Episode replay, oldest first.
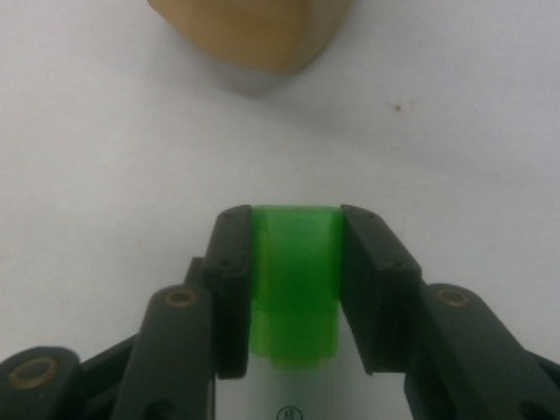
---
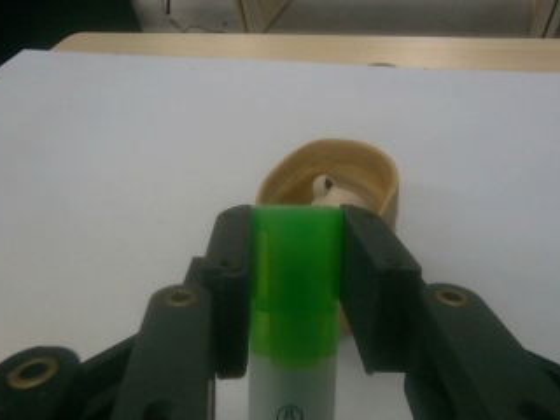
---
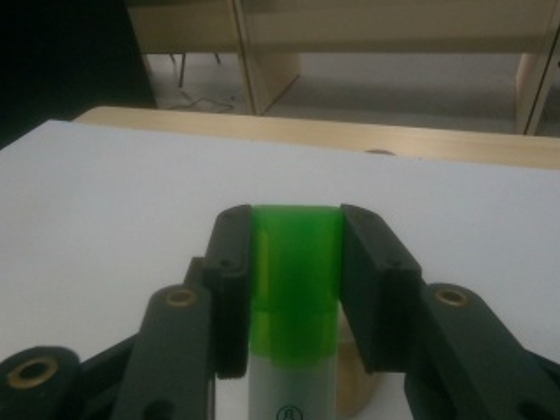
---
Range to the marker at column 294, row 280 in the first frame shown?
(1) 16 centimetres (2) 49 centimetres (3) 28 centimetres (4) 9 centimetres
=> 4
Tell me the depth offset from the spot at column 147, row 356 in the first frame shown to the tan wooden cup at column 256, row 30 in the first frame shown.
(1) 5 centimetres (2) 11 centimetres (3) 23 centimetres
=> 1
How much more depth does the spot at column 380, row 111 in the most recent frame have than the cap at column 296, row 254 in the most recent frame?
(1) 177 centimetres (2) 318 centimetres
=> 1
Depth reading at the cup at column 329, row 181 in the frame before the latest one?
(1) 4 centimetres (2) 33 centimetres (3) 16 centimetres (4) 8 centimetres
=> 3
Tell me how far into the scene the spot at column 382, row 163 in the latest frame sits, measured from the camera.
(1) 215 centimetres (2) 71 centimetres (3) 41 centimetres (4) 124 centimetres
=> 3
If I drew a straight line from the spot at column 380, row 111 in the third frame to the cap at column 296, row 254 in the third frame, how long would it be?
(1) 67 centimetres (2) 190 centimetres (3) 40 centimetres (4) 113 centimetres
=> 2
